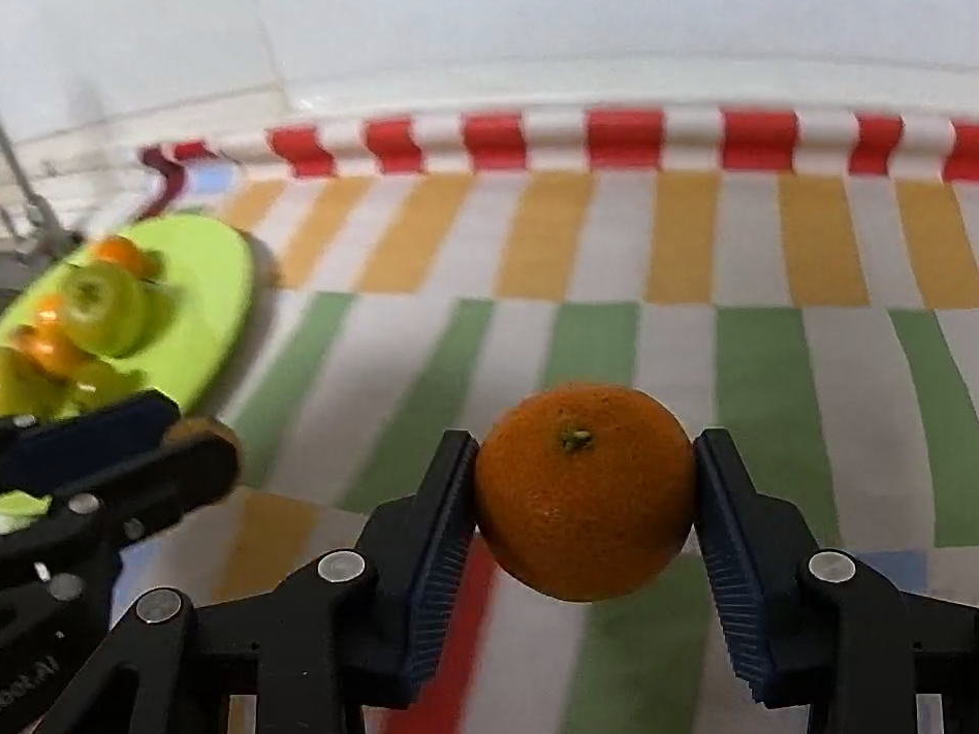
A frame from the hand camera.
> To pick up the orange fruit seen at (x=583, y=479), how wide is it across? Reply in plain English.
3.8 cm
